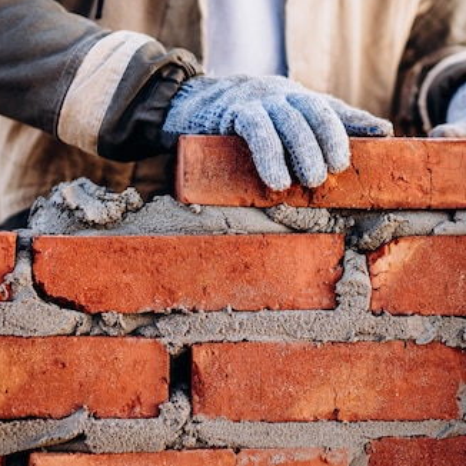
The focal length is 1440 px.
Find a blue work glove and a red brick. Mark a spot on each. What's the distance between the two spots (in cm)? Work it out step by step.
Blue work glove: at (275, 125), depth: about 112.8 cm
Red brick: at (2, 375), depth: about 111.1 cm
Difference across the image: about 28.6 cm
Depth difference = 112.8 - 111.1 = 1.7 cm
Distance = sqrt(difference across the image^2 + depth difference^2) = sqrt(28.6^2 + 1.7^2) = 28.7 cm
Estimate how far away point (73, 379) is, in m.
1.116
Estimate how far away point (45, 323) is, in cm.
111.7
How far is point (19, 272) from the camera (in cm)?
112.5
